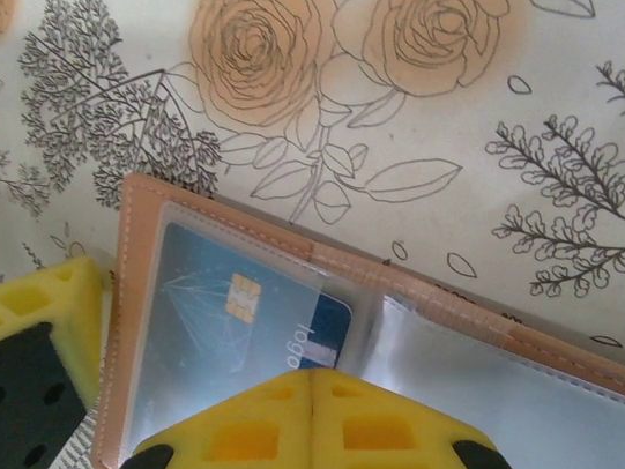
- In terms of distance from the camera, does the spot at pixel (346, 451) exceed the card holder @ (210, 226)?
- No.
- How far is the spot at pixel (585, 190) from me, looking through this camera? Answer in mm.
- 83 mm.
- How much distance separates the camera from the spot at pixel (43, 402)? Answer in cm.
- 10.9 cm.
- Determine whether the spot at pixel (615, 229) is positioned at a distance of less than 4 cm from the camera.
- No.
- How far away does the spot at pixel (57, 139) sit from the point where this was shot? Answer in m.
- 0.141 m.
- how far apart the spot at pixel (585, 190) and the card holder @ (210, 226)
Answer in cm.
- 8.5 cm.
